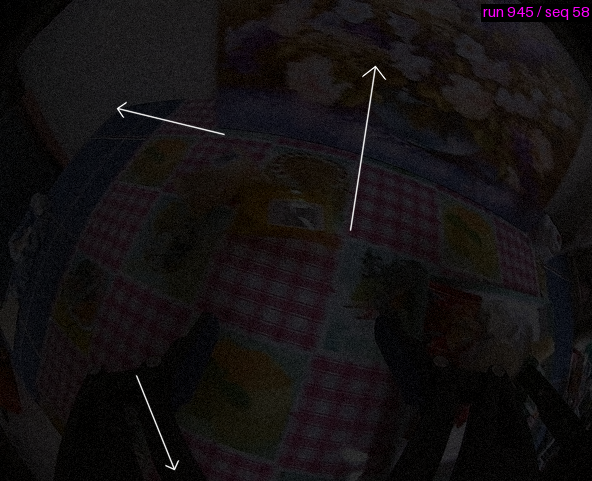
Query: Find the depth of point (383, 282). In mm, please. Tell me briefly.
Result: 219 millimetres, roughly.
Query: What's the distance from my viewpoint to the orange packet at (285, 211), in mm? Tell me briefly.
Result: Approximately 201 millimetres.
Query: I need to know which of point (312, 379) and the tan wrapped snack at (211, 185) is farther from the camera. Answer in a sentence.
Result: It's the tan wrapped snack at (211, 185).
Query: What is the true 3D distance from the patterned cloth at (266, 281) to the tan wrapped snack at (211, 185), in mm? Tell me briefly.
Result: Straight line: 119 millimetres.
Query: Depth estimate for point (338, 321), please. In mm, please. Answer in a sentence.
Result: I'd say 203 millimetres.
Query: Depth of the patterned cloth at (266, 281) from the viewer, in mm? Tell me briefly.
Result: Close to 218 millimetres.
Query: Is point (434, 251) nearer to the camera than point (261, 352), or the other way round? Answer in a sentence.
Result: That's point (261, 352).
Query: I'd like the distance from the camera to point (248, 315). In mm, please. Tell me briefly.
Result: 204 millimetres.
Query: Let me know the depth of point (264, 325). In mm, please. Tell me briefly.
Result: Depth: 201 millimetres.
